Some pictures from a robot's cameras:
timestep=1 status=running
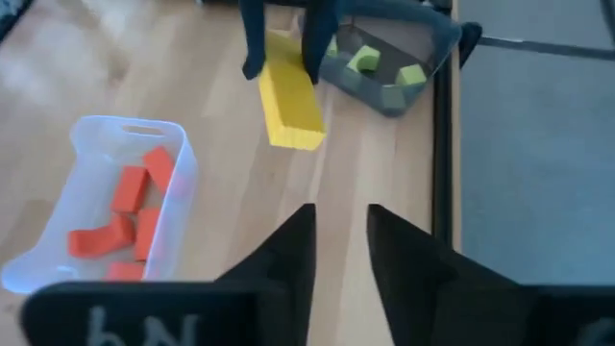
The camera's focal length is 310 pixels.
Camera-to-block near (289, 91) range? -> It's about 15 cm away.
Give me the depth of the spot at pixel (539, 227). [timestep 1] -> 121 cm, roughly.
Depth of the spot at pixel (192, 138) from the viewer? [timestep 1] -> The camera is 44 cm from the spot at pixel (192, 138).
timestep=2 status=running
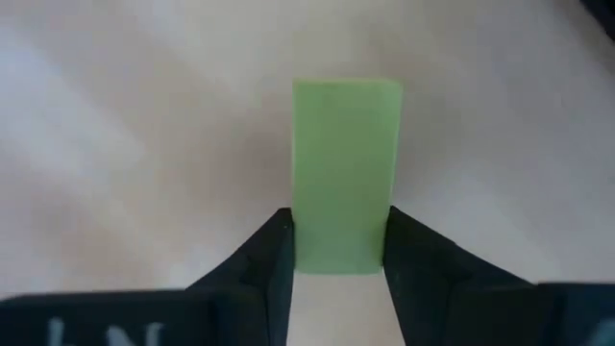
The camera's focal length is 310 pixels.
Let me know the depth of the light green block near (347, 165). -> 9 cm from the camera.
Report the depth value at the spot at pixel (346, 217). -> It's roughly 10 cm from the lens.
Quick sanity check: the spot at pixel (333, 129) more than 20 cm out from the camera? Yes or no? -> no
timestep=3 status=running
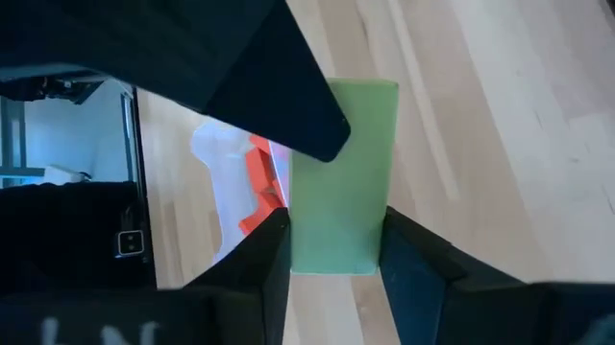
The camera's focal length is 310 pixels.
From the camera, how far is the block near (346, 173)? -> I'd estimate 9 cm.
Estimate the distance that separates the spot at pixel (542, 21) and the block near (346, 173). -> They're about 30 cm apart.
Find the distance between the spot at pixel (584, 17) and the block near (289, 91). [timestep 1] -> It comes to 226 cm.
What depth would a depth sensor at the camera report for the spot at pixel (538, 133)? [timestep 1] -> Close to 138 cm.
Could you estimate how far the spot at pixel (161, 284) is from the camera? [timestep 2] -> The spot at pixel (161, 284) sits about 16 cm away.
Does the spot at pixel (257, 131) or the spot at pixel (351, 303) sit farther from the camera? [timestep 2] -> The spot at pixel (351, 303) sits farther back.
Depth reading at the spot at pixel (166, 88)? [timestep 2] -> Looks like 12 cm.
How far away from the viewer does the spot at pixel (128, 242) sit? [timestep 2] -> Maybe 15 cm.
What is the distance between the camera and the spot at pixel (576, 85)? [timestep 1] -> Estimated at 150 cm.
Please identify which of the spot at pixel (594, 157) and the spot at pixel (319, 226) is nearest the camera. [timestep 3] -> The spot at pixel (319, 226).
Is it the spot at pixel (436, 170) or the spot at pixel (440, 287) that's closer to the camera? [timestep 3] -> I'd say the spot at pixel (440, 287).
